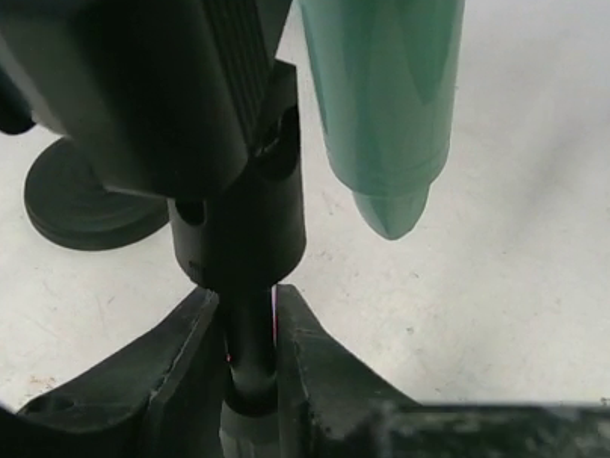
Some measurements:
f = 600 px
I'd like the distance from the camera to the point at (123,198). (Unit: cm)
37.2 centimetres.

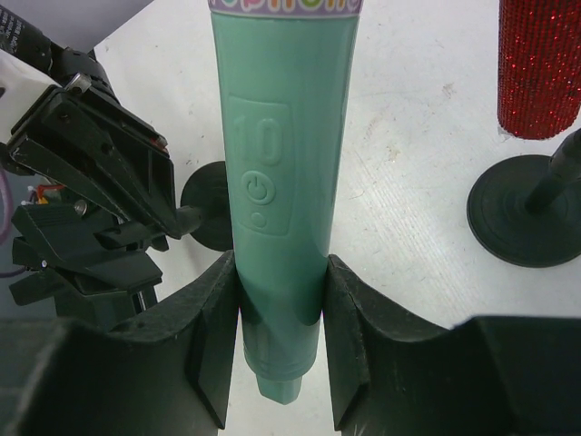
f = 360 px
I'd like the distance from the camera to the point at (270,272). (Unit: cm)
11.2 centimetres.

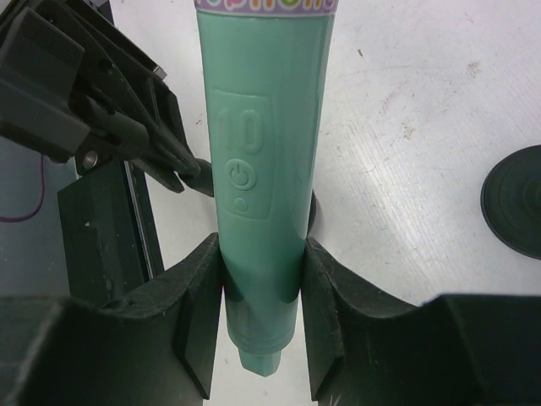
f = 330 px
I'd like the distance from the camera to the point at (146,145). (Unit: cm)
20.5 centimetres.

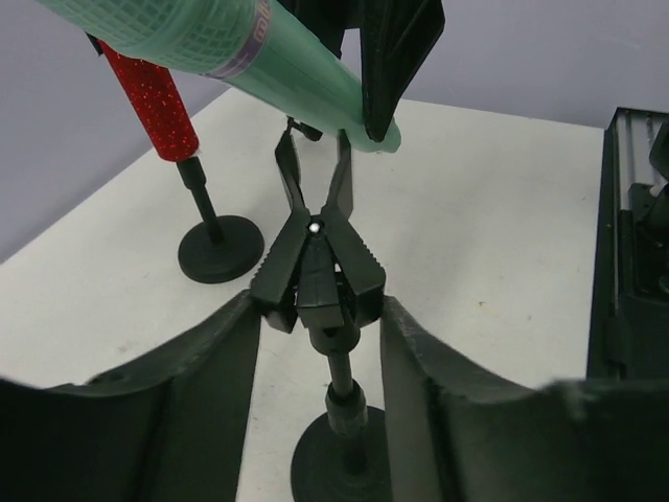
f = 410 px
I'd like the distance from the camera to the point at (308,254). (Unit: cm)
13.9 centimetres.

